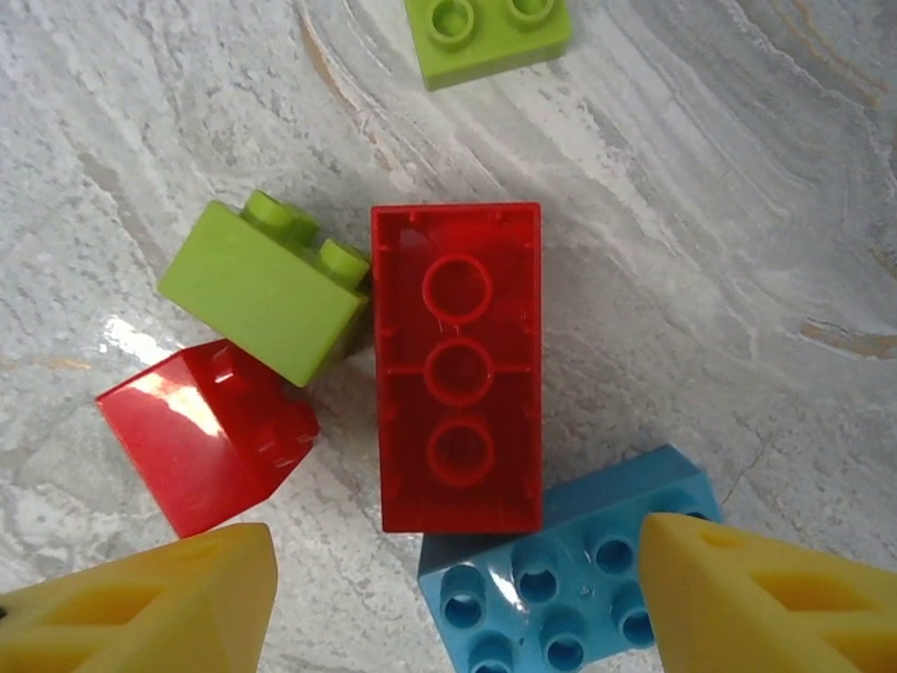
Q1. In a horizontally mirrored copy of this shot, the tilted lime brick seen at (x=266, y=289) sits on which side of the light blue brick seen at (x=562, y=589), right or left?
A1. right

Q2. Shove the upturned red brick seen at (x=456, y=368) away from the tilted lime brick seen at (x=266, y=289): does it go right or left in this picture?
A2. right

